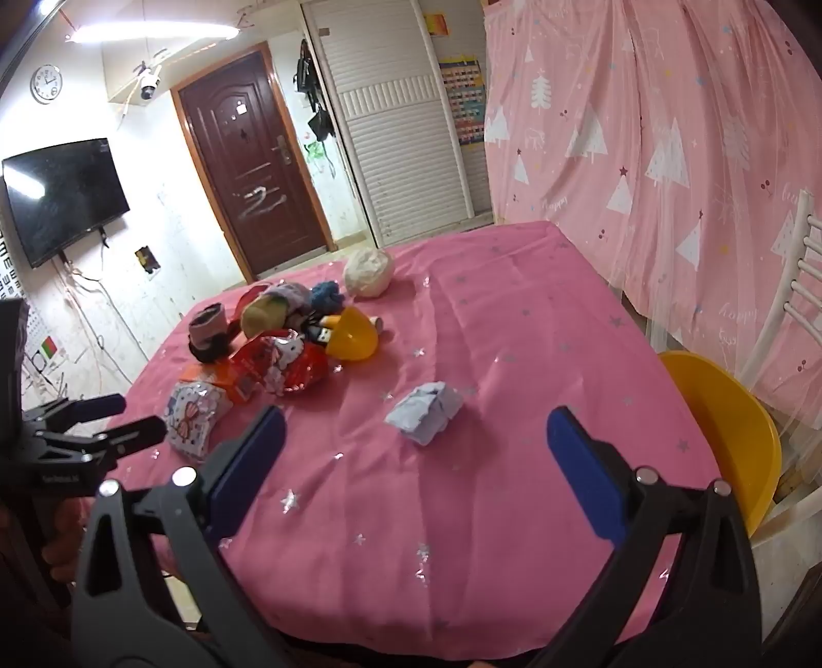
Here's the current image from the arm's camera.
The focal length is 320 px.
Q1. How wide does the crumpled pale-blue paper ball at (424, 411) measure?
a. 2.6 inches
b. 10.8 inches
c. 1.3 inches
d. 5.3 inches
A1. c. 1.3 inches

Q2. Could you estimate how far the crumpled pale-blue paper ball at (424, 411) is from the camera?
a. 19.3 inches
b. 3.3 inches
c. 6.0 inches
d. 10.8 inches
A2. c. 6.0 inches

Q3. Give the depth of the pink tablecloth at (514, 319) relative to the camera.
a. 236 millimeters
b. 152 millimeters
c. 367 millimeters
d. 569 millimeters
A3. a. 236 millimeters

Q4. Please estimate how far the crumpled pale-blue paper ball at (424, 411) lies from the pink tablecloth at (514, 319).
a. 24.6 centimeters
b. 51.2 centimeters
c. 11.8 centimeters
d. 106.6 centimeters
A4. c. 11.8 centimeters

